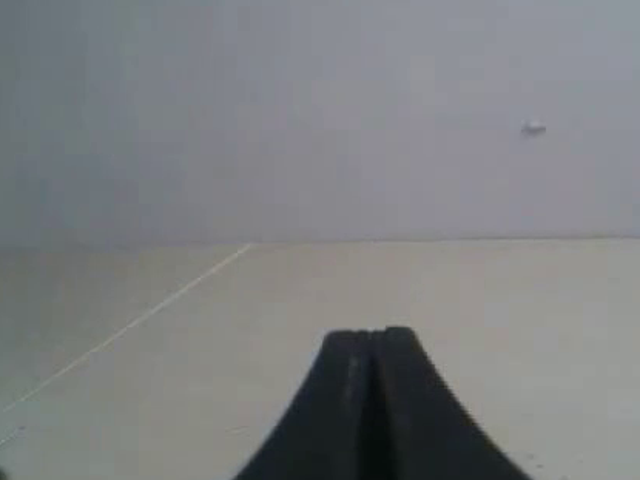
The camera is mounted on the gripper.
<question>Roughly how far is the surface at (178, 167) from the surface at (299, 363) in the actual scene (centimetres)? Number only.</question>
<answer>50.9</answer>
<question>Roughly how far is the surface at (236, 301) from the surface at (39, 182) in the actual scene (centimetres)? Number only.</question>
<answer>62.8</answer>
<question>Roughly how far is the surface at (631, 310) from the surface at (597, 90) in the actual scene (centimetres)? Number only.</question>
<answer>20.4</answer>
